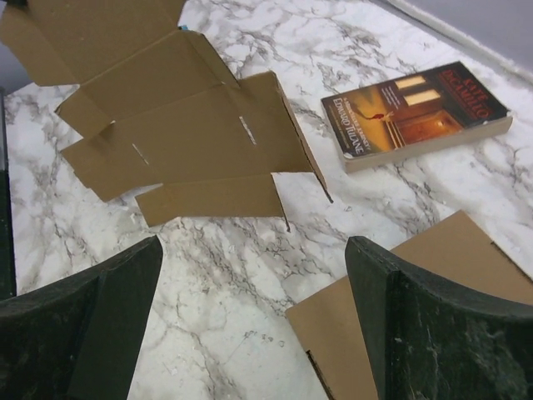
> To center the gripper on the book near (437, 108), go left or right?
The answer is right.
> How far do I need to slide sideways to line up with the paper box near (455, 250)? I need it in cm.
That's 18.2 centimetres right.
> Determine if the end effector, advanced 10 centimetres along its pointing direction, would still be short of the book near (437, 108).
Yes
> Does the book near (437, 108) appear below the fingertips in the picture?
No.
